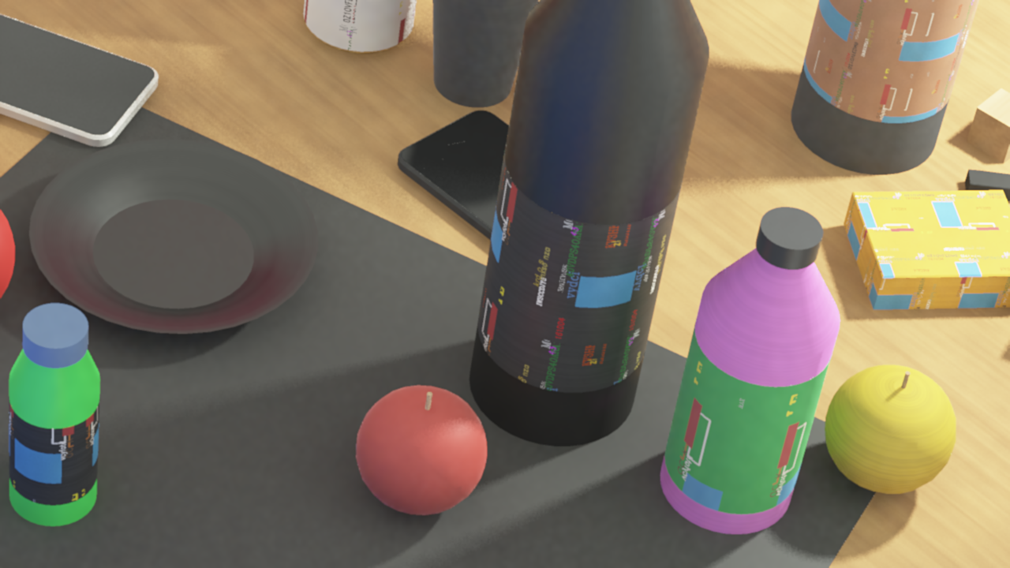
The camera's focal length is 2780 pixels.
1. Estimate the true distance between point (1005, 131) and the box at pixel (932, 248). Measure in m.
0.13
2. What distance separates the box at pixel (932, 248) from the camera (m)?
1.54
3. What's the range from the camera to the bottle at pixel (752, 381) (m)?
1.33
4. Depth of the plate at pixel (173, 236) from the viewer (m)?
1.51
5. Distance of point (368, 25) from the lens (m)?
1.63
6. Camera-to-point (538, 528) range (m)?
1.39
